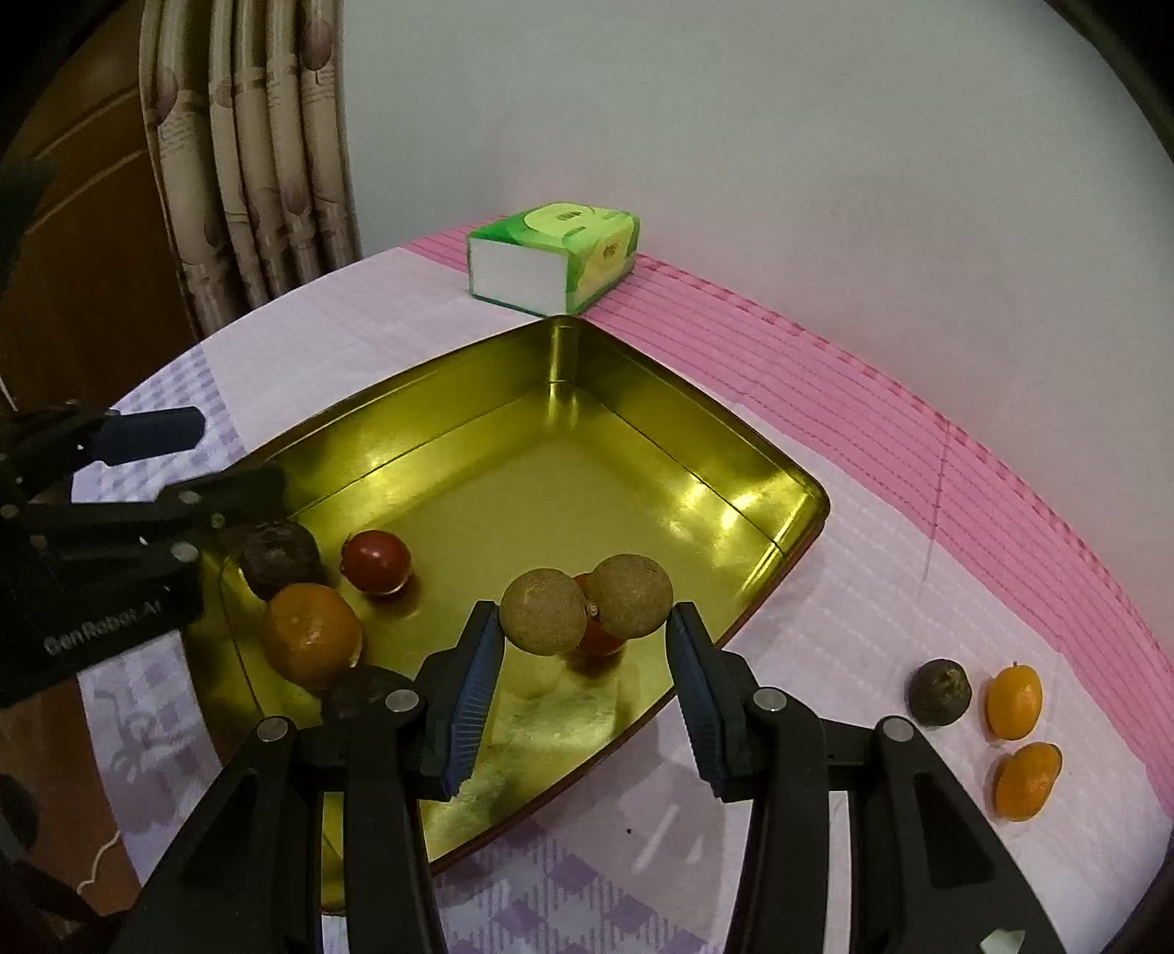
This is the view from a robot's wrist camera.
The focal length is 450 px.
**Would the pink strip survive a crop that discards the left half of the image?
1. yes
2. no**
1

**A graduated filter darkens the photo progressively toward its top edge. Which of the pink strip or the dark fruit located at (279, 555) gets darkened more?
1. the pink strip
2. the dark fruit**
1

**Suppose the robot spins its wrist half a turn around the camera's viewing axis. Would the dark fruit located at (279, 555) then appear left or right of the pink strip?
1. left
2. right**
2

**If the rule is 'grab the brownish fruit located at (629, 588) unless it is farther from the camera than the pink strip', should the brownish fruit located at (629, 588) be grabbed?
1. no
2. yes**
2

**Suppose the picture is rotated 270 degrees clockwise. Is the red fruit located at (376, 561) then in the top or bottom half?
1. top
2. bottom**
2

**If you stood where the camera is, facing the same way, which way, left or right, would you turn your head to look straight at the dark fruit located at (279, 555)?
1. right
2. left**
2

